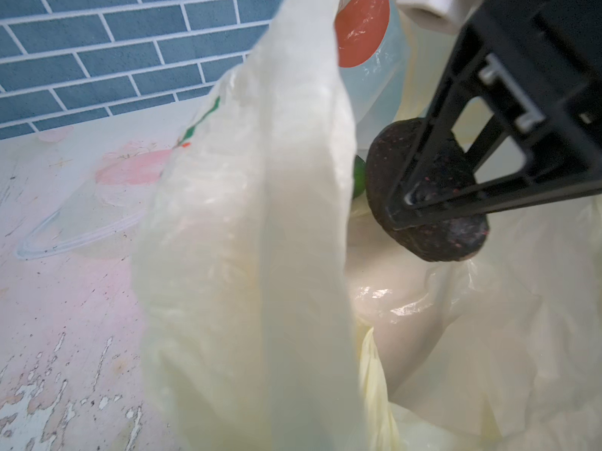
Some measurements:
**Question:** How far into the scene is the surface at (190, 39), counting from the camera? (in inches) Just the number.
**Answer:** 20.2

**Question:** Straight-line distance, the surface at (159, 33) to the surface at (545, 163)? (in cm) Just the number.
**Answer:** 60.7

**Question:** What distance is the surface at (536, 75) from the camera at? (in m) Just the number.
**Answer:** 0.061

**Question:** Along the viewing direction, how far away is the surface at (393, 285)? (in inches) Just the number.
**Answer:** 9.7

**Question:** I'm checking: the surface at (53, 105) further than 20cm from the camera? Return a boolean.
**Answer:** true

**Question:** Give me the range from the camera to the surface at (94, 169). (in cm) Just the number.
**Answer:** 40.4

